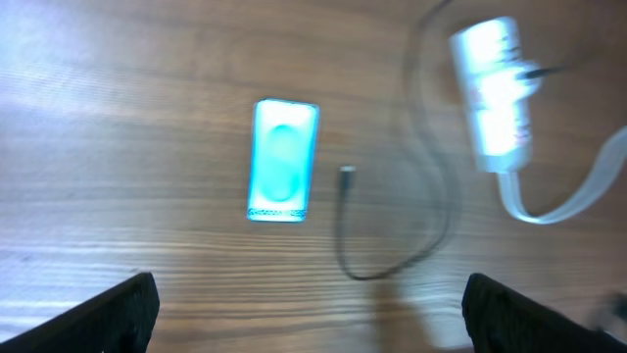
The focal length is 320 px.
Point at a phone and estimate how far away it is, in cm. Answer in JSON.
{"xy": [286, 119], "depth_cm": 36.9}
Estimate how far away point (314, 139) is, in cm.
39.2
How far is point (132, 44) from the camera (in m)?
0.32
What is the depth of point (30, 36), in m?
0.30
